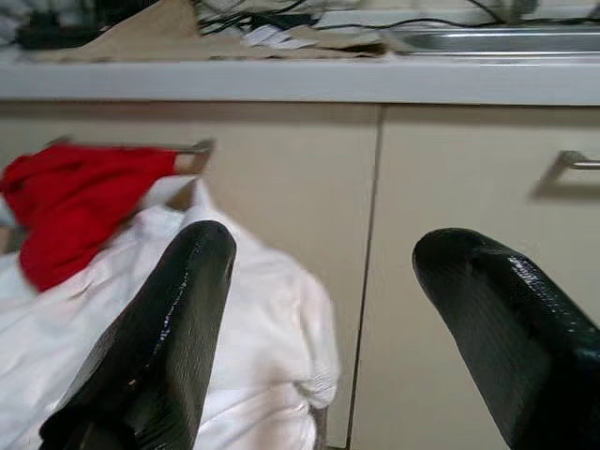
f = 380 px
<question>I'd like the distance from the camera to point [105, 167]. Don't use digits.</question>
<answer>Twelve inches</answer>
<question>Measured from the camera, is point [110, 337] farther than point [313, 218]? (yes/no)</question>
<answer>No</answer>
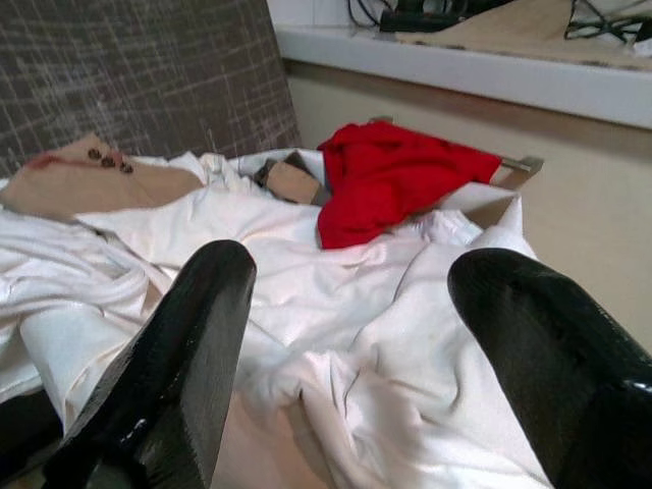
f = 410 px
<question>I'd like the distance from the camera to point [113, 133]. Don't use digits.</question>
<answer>Sixteen inches</answer>
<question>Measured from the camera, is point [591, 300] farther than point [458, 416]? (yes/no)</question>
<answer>No</answer>
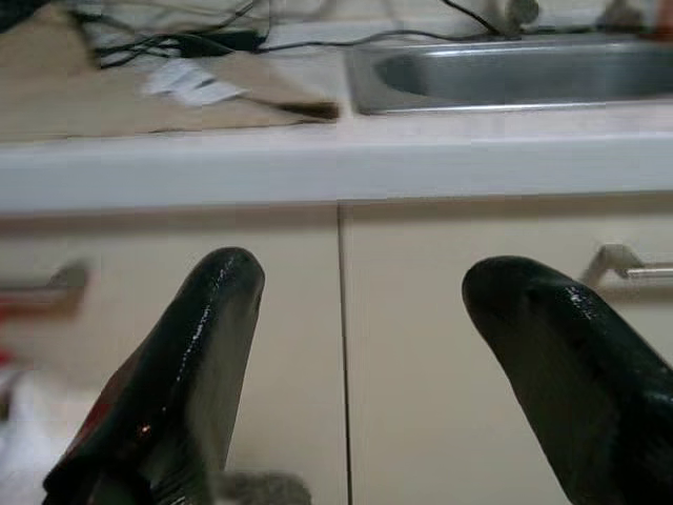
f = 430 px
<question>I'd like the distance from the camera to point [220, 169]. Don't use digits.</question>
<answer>Nine inches</answer>
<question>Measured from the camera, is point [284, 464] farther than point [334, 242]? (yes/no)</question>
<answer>Yes</answer>
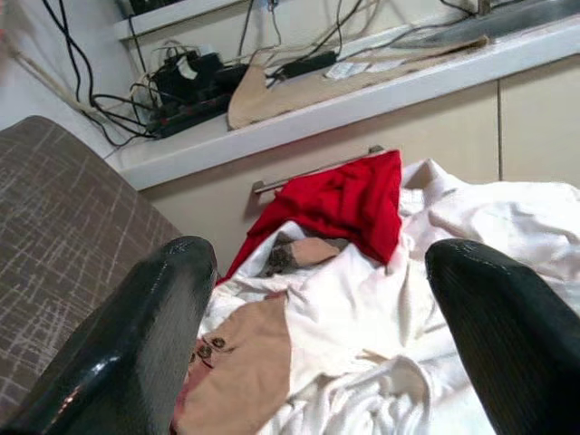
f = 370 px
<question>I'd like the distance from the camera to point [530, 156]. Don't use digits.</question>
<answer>Twenty-two inches</answer>
